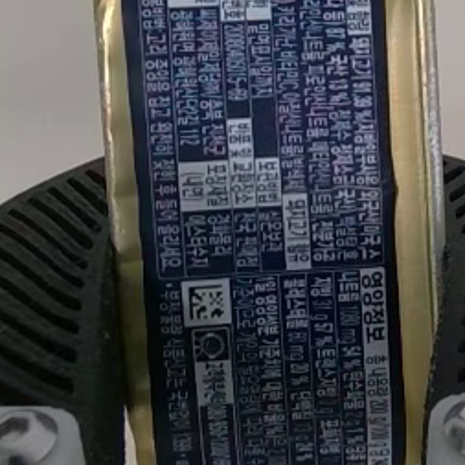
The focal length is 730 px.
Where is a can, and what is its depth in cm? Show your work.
Position in the image: (269, 67)
Endpoints: (111, 211), (439, 187)
Apparent span = √((439 − 111)² + (211 − 187)²) = 329 px
Physical span ≈ 4.4 cm
Distance = focal length × physical span ÷ apparent span = 730 × 4.4 ÷ 329 = 9.8 cm
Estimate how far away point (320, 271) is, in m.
0.098
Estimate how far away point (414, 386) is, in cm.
10.1
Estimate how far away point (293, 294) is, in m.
0.098
